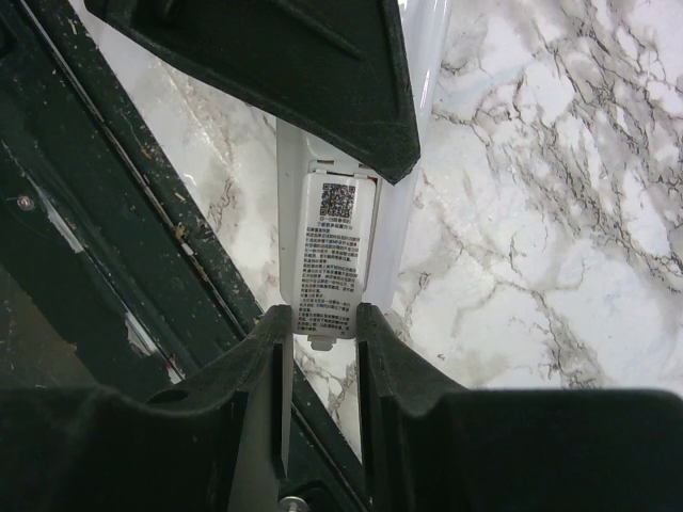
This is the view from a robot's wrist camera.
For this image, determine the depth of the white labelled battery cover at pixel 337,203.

13.5 cm

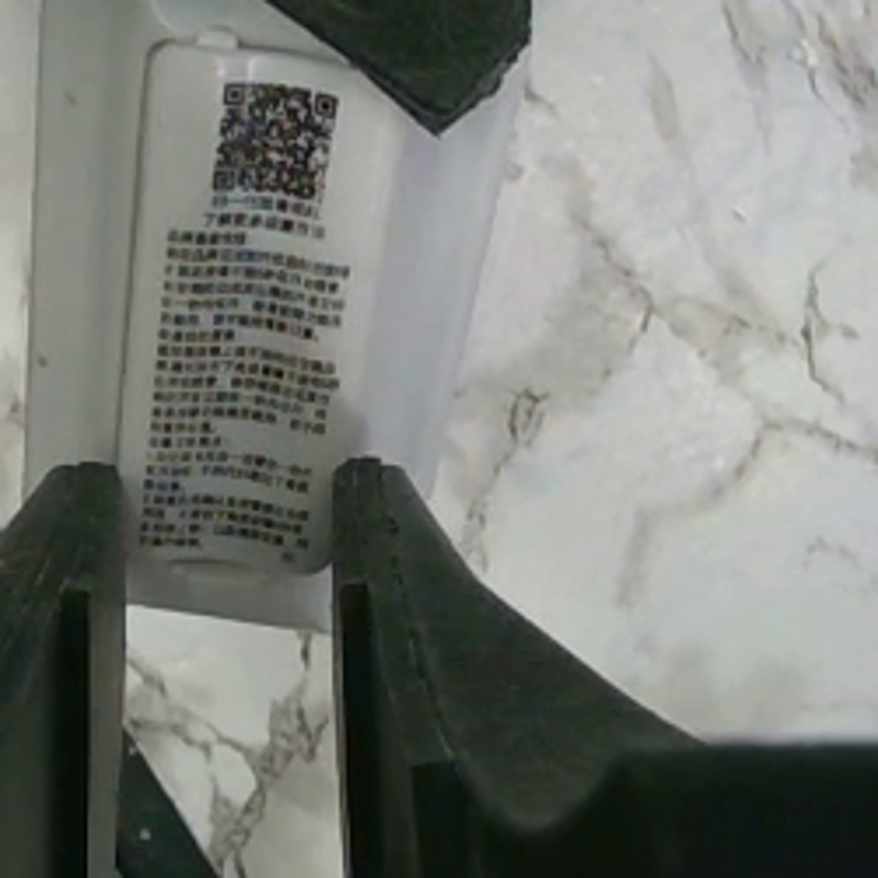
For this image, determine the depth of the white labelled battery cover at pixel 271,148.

13.4 cm

